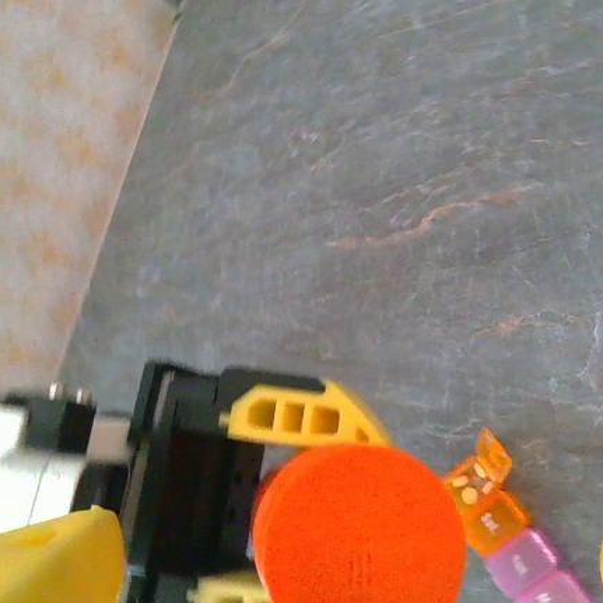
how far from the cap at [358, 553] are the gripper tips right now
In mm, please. about 40 mm
